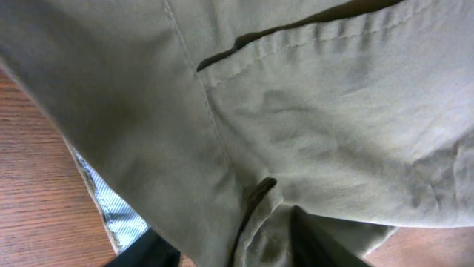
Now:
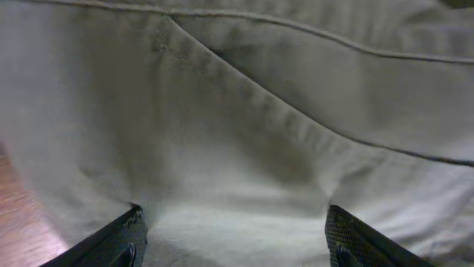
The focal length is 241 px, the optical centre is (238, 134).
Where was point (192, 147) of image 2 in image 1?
out of view
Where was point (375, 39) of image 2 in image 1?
out of view
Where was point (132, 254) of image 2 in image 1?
on the gripper
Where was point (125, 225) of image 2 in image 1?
on the gripper
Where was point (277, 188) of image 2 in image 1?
out of view
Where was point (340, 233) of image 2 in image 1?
on the gripper
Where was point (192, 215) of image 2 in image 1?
out of view
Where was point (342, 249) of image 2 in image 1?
on the gripper
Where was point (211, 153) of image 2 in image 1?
out of view
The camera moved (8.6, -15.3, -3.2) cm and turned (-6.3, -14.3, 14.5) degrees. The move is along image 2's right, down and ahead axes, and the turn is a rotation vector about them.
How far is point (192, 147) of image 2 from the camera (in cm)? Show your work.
Same point in image 1: out of view, so can't triangulate
Depth ~ 11.6 cm
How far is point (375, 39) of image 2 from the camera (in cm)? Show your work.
Same point in image 1: out of view, so can't triangulate
Depth ~ 11.3 cm
